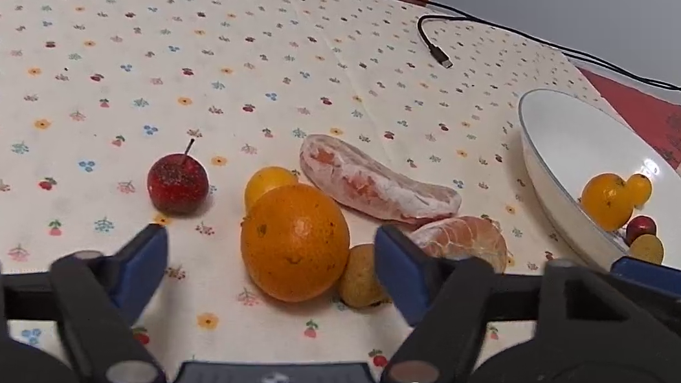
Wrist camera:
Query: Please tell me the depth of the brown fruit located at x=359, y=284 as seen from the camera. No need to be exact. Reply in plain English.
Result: The depth is 17 centimetres.
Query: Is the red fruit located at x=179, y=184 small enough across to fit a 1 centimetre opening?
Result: no
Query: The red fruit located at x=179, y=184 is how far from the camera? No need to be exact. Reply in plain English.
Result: About 19 centimetres.
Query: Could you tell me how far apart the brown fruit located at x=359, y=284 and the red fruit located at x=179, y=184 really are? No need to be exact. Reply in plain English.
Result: Looks like 8 centimetres.
